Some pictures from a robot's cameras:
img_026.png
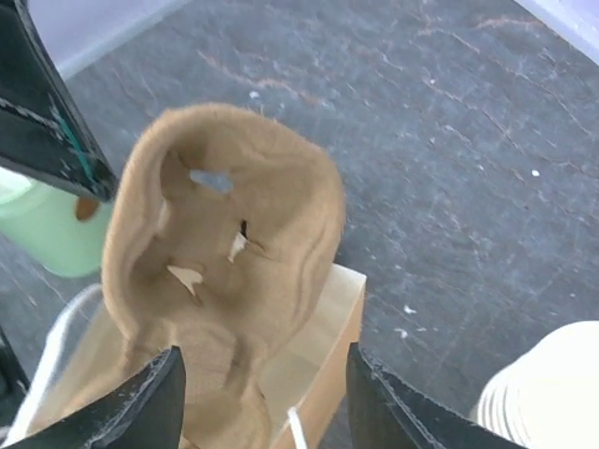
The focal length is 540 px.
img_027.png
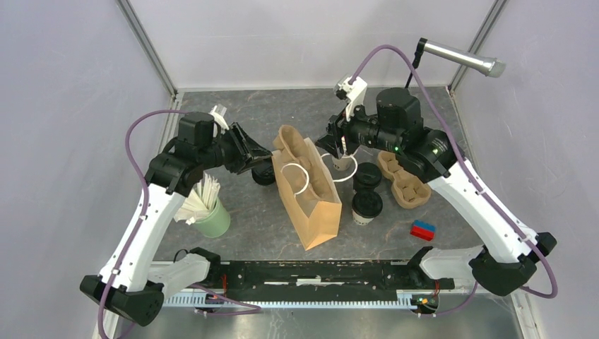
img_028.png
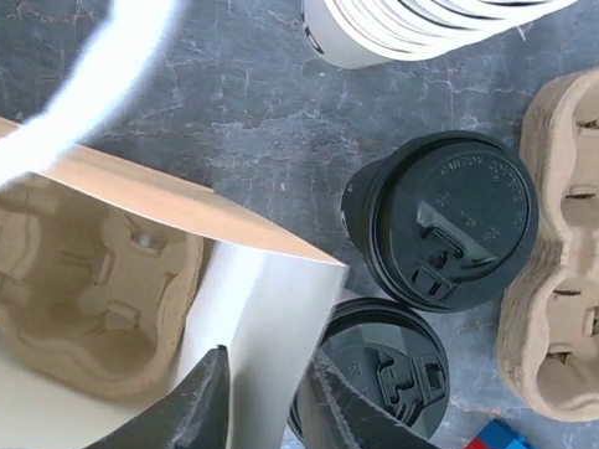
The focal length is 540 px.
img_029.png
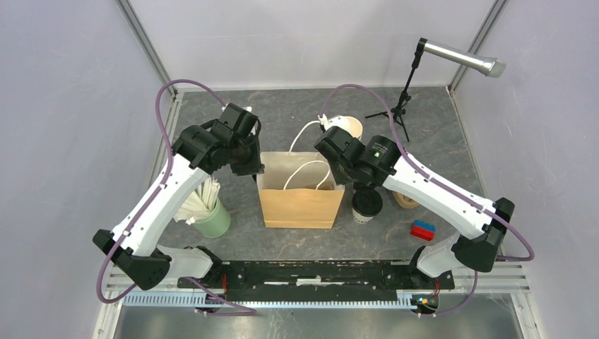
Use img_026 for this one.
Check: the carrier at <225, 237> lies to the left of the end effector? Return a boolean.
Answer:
true
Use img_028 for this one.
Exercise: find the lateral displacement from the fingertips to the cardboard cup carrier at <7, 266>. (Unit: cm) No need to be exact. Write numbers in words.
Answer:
left by thirteen centimetres
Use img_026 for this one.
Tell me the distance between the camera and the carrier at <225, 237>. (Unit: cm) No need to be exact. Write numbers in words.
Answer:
twenty-four centimetres
